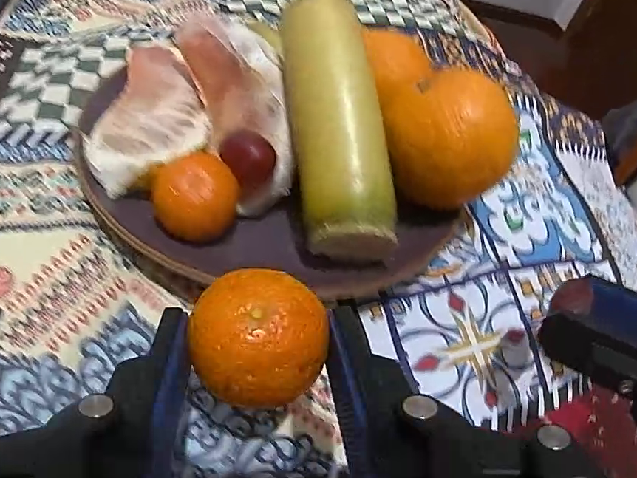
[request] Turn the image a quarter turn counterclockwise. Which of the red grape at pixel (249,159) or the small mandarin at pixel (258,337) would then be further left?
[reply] the red grape
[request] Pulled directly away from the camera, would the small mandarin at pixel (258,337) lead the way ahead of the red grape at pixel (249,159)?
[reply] no
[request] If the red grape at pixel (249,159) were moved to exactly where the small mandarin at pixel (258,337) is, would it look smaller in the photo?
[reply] no
